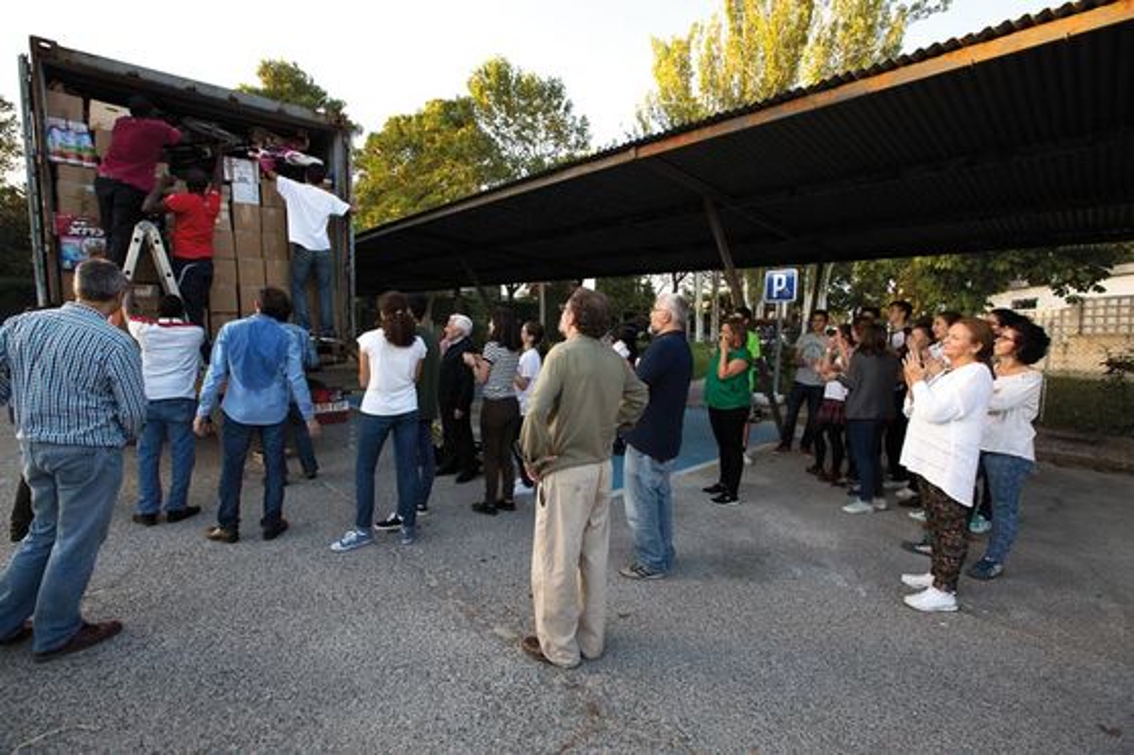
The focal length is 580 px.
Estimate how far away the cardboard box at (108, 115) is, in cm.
527.0
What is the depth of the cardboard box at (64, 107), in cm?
504.7
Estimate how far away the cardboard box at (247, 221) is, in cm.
578.9
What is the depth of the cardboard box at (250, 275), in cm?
582.8
